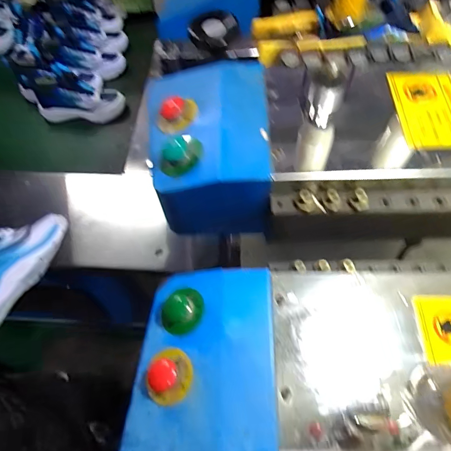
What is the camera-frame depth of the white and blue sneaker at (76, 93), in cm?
94.4
